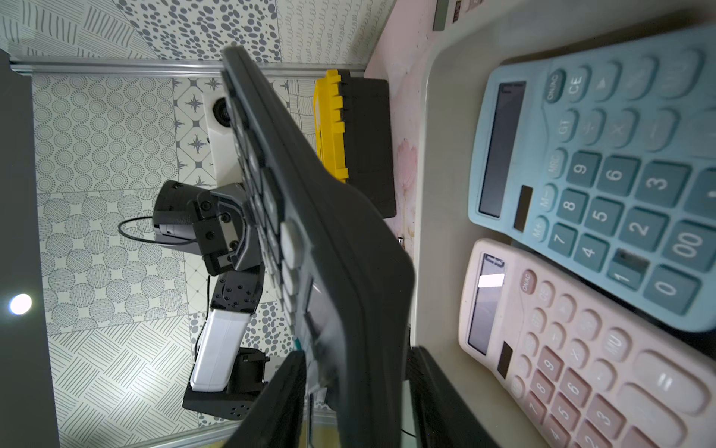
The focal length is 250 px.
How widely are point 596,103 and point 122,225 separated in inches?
38.35

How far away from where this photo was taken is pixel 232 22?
61.7cm

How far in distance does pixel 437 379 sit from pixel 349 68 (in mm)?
924

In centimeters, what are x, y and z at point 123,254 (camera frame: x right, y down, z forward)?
(-65.0, 9.4, 70.6)

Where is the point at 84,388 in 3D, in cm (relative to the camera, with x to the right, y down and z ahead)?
(-74.3, 43.4, 68.8)

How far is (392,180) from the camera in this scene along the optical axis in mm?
651

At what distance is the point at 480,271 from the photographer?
22.8 cm

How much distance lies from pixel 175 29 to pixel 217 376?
741 mm

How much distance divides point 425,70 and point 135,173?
857 millimetres

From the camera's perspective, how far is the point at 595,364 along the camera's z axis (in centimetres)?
14.8

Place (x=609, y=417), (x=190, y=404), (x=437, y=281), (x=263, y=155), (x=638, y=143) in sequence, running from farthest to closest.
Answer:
(x=190, y=404), (x=437, y=281), (x=609, y=417), (x=638, y=143), (x=263, y=155)

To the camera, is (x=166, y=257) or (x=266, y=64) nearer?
(x=166, y=257)

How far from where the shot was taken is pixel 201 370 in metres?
0.383

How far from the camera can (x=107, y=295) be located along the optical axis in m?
0.696

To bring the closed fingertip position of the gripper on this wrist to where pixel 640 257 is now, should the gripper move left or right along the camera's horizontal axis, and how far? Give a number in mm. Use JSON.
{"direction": "right", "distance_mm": 144}

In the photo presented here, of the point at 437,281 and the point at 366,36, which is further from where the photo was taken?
the point at 366,36

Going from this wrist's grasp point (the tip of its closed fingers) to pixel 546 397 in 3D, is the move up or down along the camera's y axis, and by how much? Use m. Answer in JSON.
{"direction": "down", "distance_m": 0.071}

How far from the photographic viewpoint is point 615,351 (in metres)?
0.137

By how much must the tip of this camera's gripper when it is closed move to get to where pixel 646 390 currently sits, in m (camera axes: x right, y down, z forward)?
(0.148, 0.031, 0.032)

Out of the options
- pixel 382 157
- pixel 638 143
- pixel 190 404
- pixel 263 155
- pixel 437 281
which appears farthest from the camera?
pixel 382 157

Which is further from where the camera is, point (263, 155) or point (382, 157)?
point (382, 157)

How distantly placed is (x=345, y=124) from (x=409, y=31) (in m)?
0.215

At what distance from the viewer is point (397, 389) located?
2.62 inches

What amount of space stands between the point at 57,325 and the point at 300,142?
1018mm

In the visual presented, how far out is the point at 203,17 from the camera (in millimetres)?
595

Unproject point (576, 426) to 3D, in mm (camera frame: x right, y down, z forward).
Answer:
(145, 127, 164)

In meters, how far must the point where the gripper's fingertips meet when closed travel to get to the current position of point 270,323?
0.788
